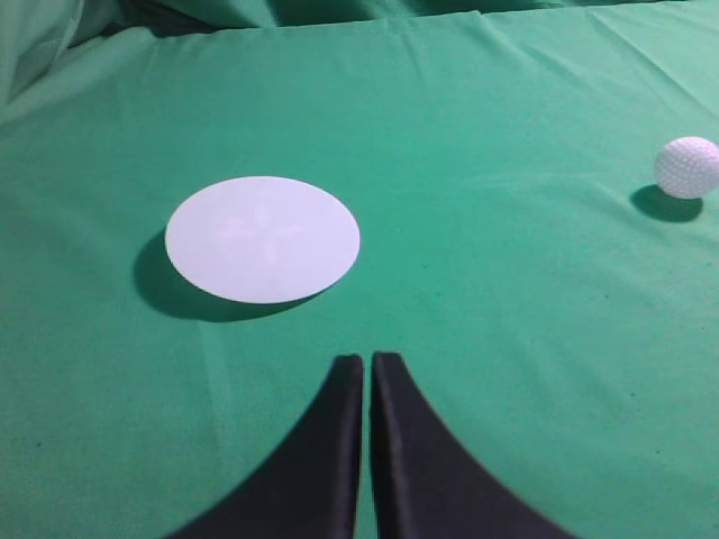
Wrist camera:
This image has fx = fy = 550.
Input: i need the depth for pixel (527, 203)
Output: ~14.9 inches
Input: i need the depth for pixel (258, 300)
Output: ~12.1 inches
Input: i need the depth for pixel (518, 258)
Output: ~13.2 inches
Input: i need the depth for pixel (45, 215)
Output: ~15.2 inches
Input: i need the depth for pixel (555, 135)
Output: ~17.6 inches
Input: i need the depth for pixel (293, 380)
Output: ~10.8 inches
